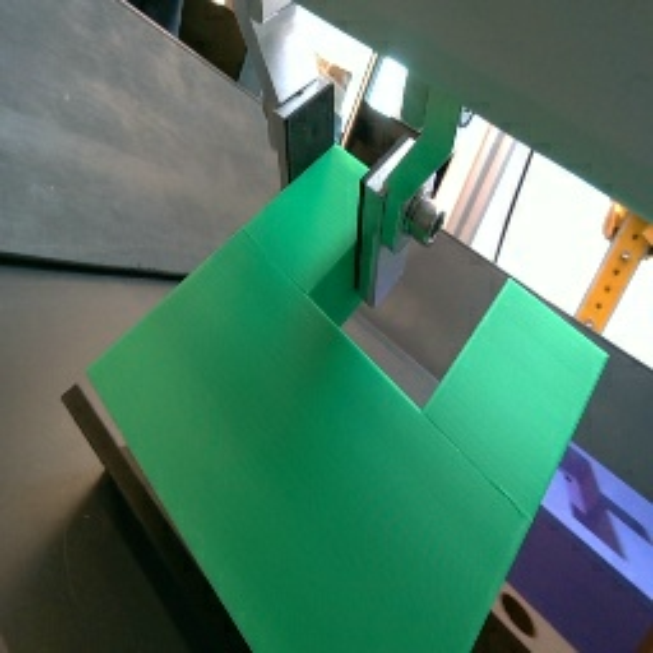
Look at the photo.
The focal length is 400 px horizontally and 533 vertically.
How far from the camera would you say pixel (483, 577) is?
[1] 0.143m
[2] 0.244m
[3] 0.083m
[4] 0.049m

[3] 0.083m

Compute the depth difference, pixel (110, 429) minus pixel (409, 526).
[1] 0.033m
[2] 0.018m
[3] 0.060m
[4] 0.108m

[4] 0.108m

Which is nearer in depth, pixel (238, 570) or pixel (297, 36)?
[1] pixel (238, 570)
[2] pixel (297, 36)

[1] pixel (238, 570)

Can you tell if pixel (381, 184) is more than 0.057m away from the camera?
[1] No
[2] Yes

[2] Yes

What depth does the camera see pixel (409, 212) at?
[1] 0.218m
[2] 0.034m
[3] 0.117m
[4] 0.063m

[3] 0.117m

